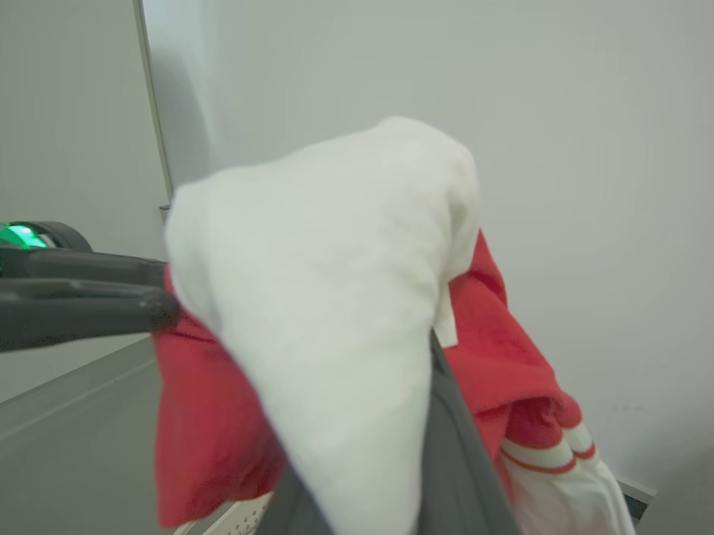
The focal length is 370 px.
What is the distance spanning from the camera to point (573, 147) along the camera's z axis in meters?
0.46

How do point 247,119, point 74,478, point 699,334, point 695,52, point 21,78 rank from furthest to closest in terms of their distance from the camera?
1. point 247,119
2. point 74,478
3. point 21,78
4. point 699,334
5. point 695,52

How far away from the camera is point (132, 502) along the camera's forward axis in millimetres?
645

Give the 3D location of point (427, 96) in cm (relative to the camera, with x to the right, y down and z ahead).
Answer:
(10.9, -26.5, 57.8)

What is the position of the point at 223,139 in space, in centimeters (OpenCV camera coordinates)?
(-32.8, -31.6, 96.5)

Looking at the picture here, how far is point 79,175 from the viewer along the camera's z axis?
26.65 inches

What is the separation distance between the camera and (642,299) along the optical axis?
0.44m

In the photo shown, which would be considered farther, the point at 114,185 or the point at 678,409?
the point at 114,185

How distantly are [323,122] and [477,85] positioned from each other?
0.32 m

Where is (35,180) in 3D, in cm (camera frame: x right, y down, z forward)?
(-51.4, -13.9, 63.1)

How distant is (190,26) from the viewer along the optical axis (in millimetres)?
915

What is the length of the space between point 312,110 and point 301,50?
0.338ft

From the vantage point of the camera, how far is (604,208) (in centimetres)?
44.9

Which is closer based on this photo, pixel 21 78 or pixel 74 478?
pixel 21 78

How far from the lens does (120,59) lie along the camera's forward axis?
2.247ft

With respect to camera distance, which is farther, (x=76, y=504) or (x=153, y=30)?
(x=153, y=30)

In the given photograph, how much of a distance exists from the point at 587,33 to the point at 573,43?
1.8 cm

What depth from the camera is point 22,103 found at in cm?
59.4

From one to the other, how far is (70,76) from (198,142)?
41.4 cm

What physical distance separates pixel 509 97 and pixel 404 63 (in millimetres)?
182

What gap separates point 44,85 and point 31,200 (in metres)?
0.18

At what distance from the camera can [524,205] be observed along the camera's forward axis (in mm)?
519

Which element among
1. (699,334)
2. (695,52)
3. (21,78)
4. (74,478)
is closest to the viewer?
(695,52)
